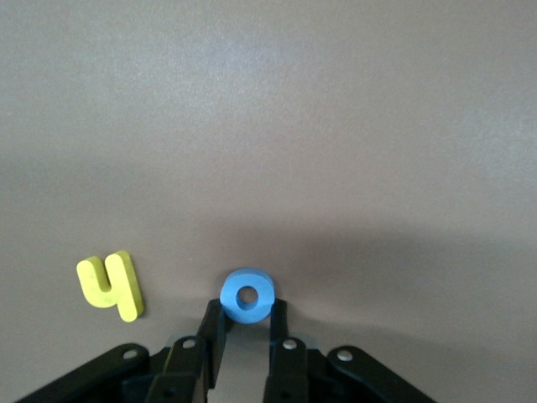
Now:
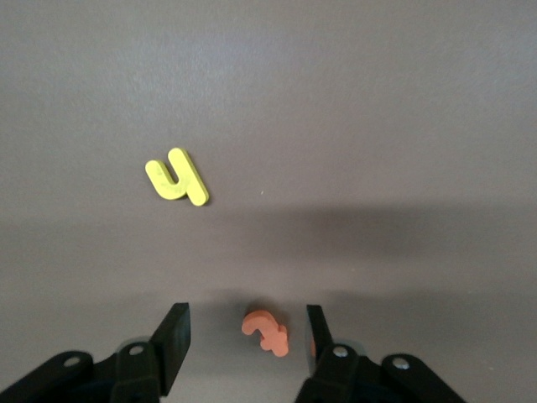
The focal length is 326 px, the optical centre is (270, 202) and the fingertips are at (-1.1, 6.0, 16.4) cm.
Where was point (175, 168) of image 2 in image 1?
[110, 275]
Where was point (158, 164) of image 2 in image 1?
[92, 265]
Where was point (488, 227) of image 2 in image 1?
out of view
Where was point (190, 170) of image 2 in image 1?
[126, 281]
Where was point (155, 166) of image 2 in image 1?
[88, 268]
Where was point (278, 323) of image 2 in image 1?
out of view
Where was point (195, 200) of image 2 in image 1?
[125, 315]
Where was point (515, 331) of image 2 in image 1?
out of view
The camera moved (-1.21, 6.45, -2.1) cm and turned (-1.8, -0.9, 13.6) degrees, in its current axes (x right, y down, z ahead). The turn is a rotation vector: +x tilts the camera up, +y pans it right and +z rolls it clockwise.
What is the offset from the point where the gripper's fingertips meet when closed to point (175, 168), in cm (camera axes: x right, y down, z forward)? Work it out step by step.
Match in image 1: (110, 275)
Lens distortion: small
Corrected for the turn = (110, 275) rotated by (1.8, 0.9, -13.6) degrees = (138, 298)
Disparity in y = 298 - 168 = 130 px
Pixels from centre = 298 - 202 = 96 px
Depth = (focal length × move down - pixels from centre × move ahead) / disparity = (326 × 6.45 - 96 × (-2.1)) / 130 = (2102.7 - (-201.6)) / 130 = 2304.3 / 130 = 17.7 cm
Right of the camera = (x - centre x) × depth / focal length = (175 - 270) × 17.7 / 326 = -5.2 cm
Down from the camera = (y - centre y) × depth / focal length = (168 - 202) × 17.7 / 326 = -1.8 cm
From the fingertips = (right, down, depth) - fingertips = (-5.2, -1.8, 17.7) - (-1.1, 6.0, 16.4) = (-4.1, -7.8, 1.3) cm
Is that point where the fingertips would close? no
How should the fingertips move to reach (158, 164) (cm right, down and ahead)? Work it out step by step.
Match in image 1: (92, 265)
Lens distortion: small
Corrected for the turn = (92, 265) rotated by (1.8, 0.9, -13.6) degrees = (118, 293)
Disparity in y = 293 - 164 = 129 px
Pixels from centre = 293 - 202 = 91 px
Depth = (focal length × move down - pixels from centre × move ahead) / disparity = (326 × 6.45 - 91 × (-2.1)) / 129 = (2102.7 - (-191.1)) / 129 = 2293.8 / 129 = 17.8 cm
Right of the camera = (x - centre x) × depth / focal length = (158 - 270) × 17.8 / 326 = -6.1 cm
Down from the camera = (y - centre y) × depth / focal length = (164 - 202) × 17.8 / 326 = -2.1 cm
From the fingertips = (right, down, depth) - fingertips = (-6.1, -2.1, 17.8) - (-1.1, 6.0, 16.4) = (-5.0, -8.1, 1.4) cm
Is that point where the fingertips would close? no
